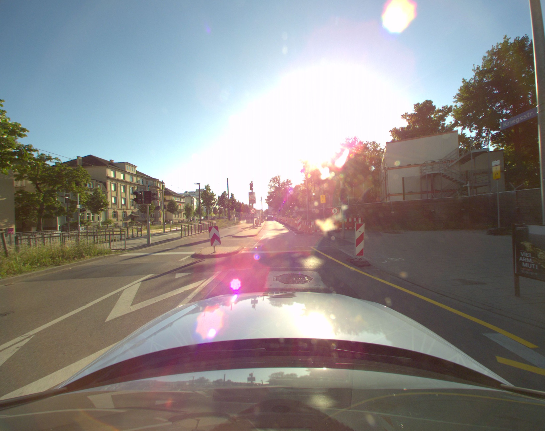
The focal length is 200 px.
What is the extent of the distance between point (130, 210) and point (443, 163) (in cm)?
7334

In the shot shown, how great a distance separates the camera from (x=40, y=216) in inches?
1349

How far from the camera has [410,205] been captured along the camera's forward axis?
49.2 feet

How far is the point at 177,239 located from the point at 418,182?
22.9 meters

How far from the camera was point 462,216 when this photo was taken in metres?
13.8

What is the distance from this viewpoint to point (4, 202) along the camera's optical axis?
3123 cm

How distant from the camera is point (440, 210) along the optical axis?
14230 mm

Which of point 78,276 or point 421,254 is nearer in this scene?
point 78,276

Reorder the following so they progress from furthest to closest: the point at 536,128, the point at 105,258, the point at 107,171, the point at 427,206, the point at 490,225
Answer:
the point at 107,171 → the point at 427,206 → the point at 490,225 → the point at 105,258 → the point at 536,128

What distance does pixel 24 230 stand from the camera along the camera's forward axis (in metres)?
35.5

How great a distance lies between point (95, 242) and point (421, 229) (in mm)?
18214

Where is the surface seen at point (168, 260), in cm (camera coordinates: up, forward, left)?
(-165, 742, 391)

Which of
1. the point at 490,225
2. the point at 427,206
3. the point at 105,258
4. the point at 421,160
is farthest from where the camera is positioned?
the point at 421,160

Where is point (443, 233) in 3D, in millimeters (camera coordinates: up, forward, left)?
(-1076, 11568, -9457)

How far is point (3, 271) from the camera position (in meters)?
5.51

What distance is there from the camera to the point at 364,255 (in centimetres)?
680

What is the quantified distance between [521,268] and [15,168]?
13.6 meters

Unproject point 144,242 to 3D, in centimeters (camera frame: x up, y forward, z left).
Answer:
(-178, 1313, 851)

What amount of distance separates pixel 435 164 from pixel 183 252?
23.7 metres

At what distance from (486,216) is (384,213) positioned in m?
5.59

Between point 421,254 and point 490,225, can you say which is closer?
point 421,254

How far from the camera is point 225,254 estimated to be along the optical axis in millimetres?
7853

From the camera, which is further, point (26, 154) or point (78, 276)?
point (26, 154)
